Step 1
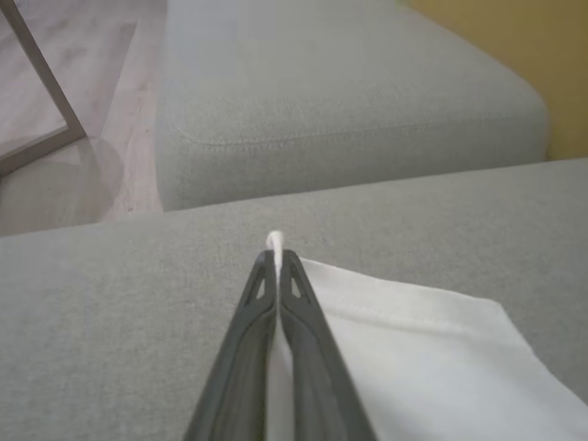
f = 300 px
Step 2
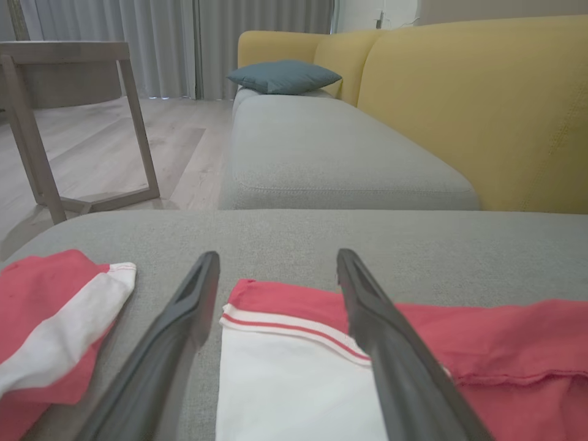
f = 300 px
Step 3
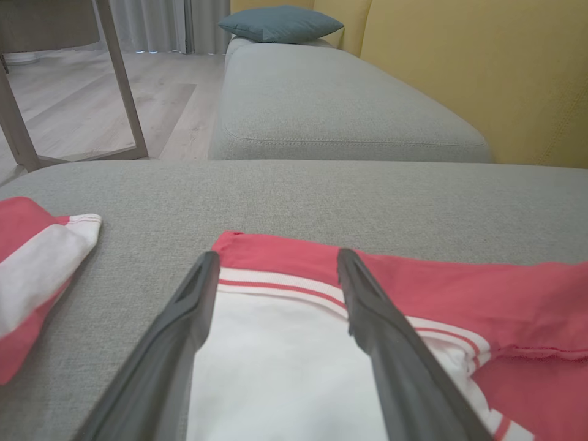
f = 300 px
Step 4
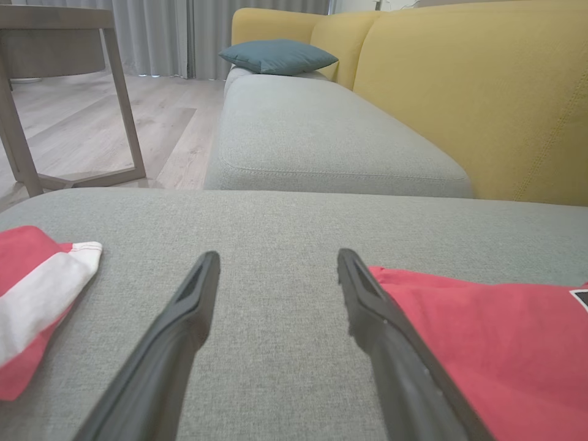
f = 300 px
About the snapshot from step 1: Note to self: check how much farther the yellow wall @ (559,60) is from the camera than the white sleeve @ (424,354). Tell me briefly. 32.1 centimeters behind.
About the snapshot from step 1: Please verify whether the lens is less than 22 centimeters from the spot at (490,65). no
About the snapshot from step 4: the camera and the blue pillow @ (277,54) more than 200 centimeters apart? no
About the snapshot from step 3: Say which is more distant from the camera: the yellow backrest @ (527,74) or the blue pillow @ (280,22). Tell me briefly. The blue pillow, I'd say.
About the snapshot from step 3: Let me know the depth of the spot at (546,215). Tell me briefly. About 29.2 centimeters from the camera.
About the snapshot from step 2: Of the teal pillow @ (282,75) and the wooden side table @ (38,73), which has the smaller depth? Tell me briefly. The closer one is the wooden side table.
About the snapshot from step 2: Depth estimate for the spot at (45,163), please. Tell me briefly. That's 74.5 centimeters.
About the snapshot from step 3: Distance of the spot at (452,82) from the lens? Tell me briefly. About 79.4 centimeters.
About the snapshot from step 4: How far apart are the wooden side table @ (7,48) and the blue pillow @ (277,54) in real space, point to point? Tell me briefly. My estimate is 114.9 centimeters.
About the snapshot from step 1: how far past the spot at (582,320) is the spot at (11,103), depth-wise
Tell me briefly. Estimated 87.9 centimeters.
